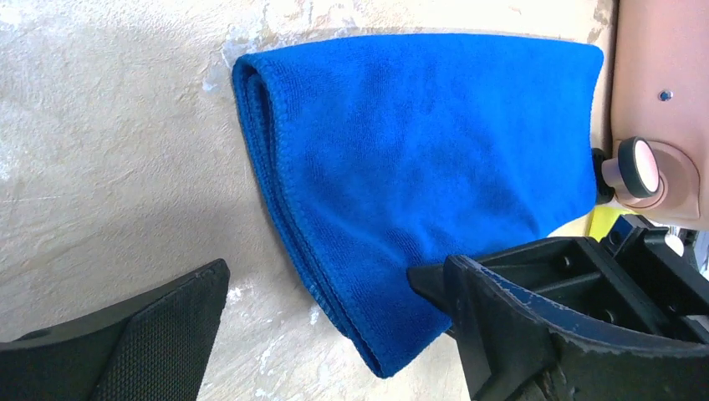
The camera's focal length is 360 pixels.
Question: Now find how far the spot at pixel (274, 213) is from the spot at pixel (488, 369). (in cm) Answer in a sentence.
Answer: I get 10.0 centimetres.

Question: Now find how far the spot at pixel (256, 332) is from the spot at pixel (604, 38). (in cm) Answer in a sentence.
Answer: I get 40.0 centimetres.

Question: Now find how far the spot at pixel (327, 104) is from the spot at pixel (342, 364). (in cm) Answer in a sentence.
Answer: I get 14.0 centimetres.

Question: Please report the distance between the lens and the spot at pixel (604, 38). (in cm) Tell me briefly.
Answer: Maybe 34.7 centimetres.

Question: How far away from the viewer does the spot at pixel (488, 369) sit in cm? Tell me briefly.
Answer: Depth: 10.2 centimetres.

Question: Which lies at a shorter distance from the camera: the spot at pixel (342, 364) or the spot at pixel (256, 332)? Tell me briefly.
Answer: The spot at pixel (256, 332), by the look of it.

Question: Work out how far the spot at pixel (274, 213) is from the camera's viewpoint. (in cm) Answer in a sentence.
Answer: It's 15.5 centimetres away.

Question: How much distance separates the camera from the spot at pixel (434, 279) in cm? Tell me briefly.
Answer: Roughly 16.5 centimetres from the viewpoint.

